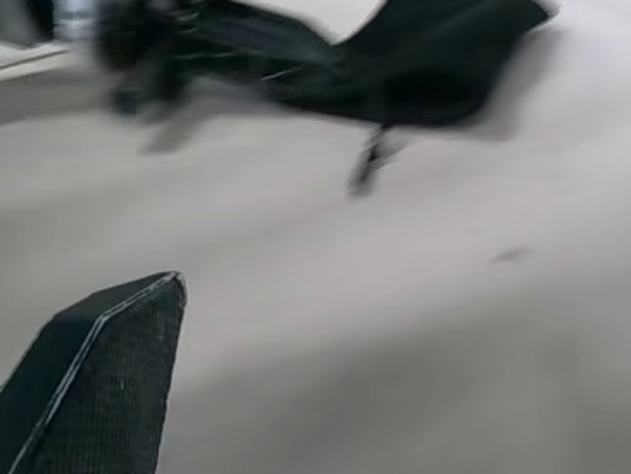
| 3D dist the point at column 33, row 18 to the point at column 328, row 104 | 14 cm |
| the point at column 33, row 18 distance to camera | 31 cm |
| sensor-to-point at column 162, row 62 distance | 30 cm |
| Euclidean distance the point at column 423, row 195 to the point at column 150, row 166 | 11 cm |
| the point at column 423, row 195 camera range | 24 cm |
| the point at column 537, row 266 depth estimate | 20 cm |
| the point at column 283, row 50 / the point at column 162, row 62 distance | 5 cm |
